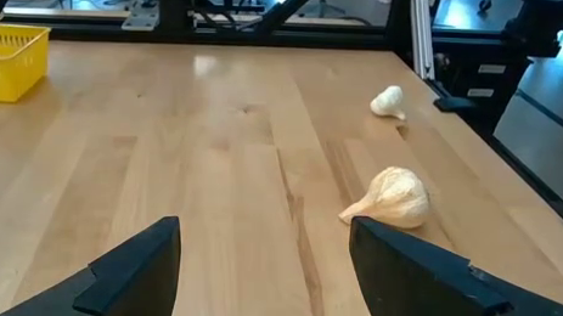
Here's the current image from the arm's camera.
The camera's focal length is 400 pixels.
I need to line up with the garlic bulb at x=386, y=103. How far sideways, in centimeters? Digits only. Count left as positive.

-16.8

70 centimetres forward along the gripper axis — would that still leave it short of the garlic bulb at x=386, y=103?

no

